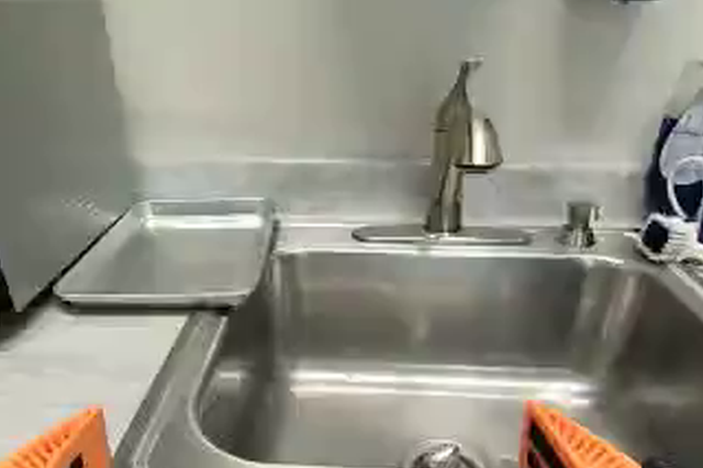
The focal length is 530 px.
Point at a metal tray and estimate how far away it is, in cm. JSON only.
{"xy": [174, 253], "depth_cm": 75.9}
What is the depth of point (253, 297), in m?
0.647
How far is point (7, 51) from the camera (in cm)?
51.1
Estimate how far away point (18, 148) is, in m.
0.538
